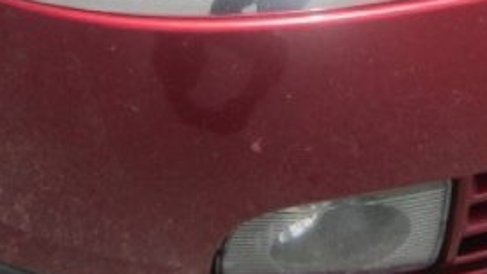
Input: What is the depth value of the fog light lens seen at <340, 237> in m? Tell me briefly.
Output: Looks like 1.33 m.
Input: Report the depth value at the spot at pixel <64, 80>. Answer in m. Tell me briefly.
Output: That's 1.20 m.
Input: the camera and the spot at pixel <30, 55> less than 0.7 m apart? Return a boolean.
Output: false
Input: How far away does the spot at pixel <179, 188> sit from the point where this was shot in m? Tell me briefly.
Output: Close to 1.24 m.
